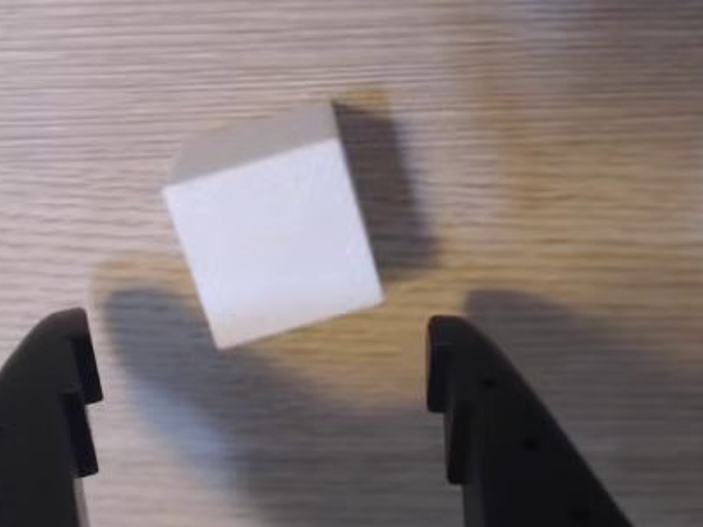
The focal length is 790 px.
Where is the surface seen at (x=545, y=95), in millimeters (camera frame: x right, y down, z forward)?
(35, -30, 137)

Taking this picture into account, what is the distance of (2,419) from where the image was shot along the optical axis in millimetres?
94

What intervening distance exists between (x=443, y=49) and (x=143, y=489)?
3.94 inches

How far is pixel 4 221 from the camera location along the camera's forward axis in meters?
0.134

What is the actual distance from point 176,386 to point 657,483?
0.099 m

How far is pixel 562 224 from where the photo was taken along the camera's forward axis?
14.2cm

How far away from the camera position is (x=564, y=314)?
14.4cm

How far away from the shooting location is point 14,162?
133 mm

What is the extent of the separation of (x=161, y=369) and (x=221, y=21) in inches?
2.52

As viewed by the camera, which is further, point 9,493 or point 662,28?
point 662,28

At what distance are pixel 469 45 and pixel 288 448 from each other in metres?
0.081

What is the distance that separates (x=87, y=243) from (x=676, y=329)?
4.49 inches

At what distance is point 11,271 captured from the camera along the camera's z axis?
5.32 inches

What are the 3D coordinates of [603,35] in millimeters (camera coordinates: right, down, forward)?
(47, -42, 134)

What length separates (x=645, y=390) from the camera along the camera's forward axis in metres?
0.146

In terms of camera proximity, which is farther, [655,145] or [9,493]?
[655,145]

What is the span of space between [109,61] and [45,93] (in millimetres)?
13

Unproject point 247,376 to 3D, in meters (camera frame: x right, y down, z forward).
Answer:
(-0.019, 0.021, 0.142)

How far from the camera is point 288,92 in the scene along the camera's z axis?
13.6 cm

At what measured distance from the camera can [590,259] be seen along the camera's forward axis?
0.470 feet

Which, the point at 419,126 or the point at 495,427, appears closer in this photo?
the point at 495,427
